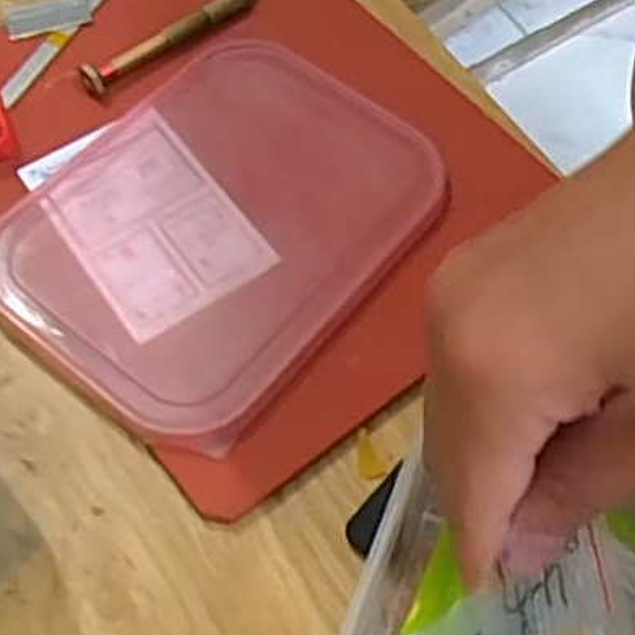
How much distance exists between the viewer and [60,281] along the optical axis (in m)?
0.36

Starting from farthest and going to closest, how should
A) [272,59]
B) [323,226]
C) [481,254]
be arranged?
[272,59], [323,226], [481,254]

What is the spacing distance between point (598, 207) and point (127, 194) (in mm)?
217

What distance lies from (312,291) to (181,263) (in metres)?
0.05

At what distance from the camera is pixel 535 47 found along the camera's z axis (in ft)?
4.38

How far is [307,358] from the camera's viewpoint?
0.35 meters

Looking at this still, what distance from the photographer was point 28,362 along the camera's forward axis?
358 millimetres

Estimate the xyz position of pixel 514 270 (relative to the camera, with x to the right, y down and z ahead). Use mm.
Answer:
(47, -11, 227)

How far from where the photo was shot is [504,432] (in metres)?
0.23

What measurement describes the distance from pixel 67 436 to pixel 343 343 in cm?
10.5

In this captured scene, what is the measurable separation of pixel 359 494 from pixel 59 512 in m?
0.10

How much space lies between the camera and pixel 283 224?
384 mm

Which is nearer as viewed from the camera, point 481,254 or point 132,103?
point 481,254

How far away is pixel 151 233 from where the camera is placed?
37.9cm

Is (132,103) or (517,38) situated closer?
(132,103)

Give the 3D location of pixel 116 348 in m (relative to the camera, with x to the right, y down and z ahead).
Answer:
(-0.074, 0.011, 0.353)

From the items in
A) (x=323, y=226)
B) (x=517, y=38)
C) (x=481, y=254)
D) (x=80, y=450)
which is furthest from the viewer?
(x=517, y=38)

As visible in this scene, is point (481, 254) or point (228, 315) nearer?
point (481, 254)

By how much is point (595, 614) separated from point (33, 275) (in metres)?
0.23

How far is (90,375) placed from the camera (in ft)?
1.14

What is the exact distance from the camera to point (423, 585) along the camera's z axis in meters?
0.30

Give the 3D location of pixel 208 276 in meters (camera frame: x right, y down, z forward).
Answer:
(-0.042, -0.016, 0.372)

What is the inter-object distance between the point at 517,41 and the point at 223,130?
100.8cm
